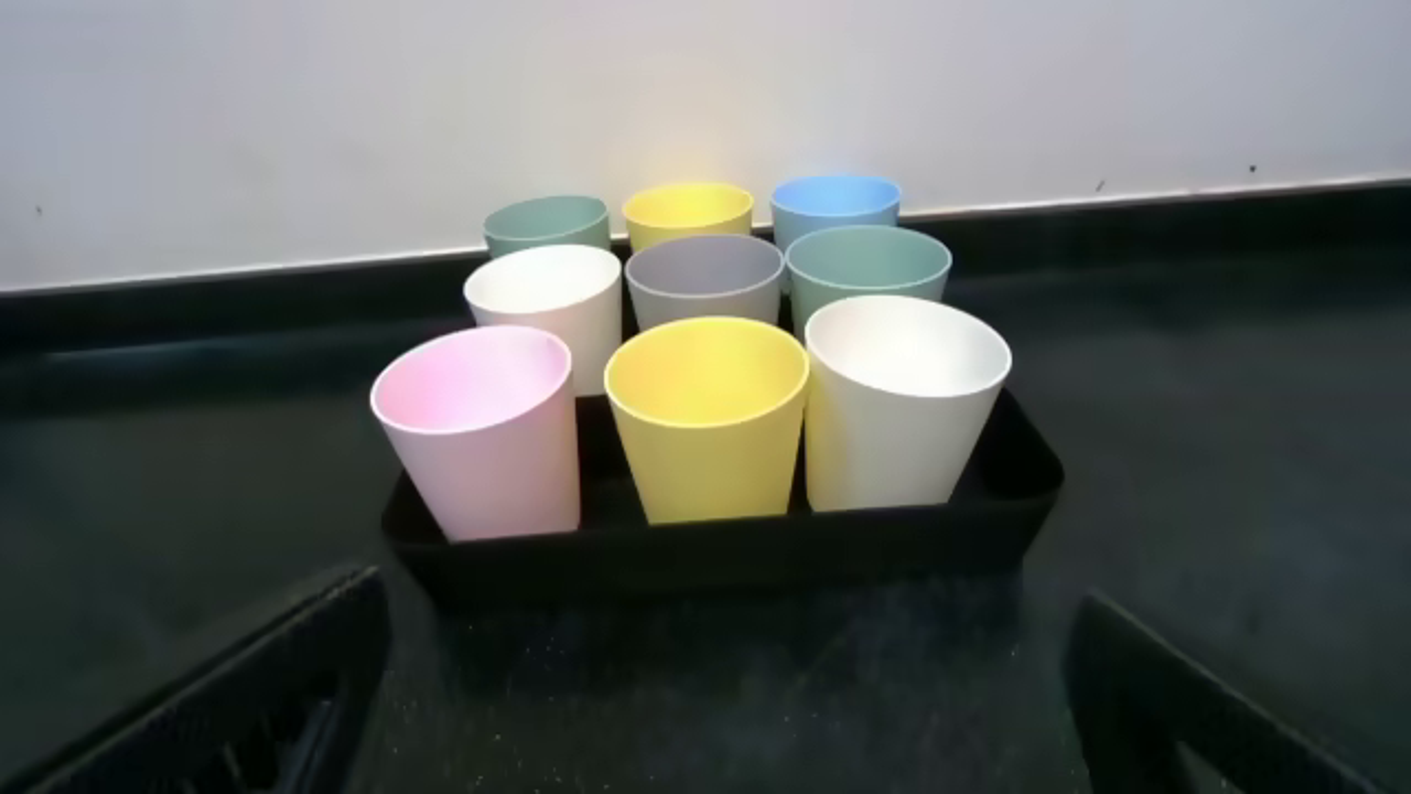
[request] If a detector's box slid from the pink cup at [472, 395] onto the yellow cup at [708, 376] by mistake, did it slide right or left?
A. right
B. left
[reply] A. right
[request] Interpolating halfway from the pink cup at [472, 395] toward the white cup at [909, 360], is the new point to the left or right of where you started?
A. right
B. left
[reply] A. right
